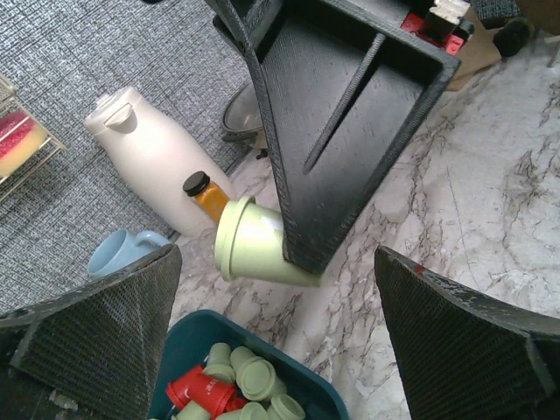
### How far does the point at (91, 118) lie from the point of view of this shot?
19.2 inches.

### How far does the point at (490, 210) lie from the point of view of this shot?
14.2 inches.

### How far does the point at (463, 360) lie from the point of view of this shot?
3.0 inches.

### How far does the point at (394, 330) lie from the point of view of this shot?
4.9 inches.

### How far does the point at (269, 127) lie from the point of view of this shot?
4.6 inches.

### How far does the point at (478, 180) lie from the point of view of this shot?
15.4 inches.

